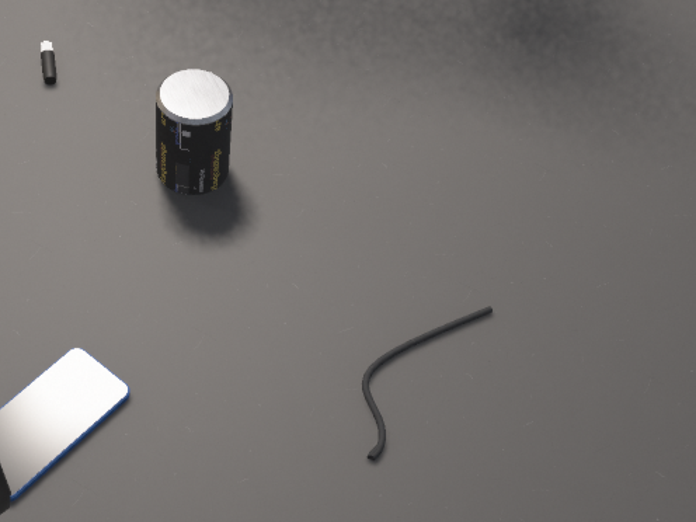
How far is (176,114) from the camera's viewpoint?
3.891 feet

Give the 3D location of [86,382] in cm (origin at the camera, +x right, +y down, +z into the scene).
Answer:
(-23.2, 10.8, 111.5)

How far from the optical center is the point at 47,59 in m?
1.345

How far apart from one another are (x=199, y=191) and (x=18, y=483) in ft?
1.170

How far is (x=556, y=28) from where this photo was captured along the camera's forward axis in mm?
1488

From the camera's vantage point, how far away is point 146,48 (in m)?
1.393

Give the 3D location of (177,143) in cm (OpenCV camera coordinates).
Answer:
(-16.3, -11.2, 121.0)

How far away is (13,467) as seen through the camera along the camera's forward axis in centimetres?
105.6

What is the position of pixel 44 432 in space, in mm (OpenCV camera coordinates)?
(-261, 148, 1080)

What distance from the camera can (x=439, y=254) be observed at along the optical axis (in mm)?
1261

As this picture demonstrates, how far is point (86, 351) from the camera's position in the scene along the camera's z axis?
44.75 inches

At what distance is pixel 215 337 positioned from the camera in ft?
3.839

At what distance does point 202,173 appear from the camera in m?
1.243
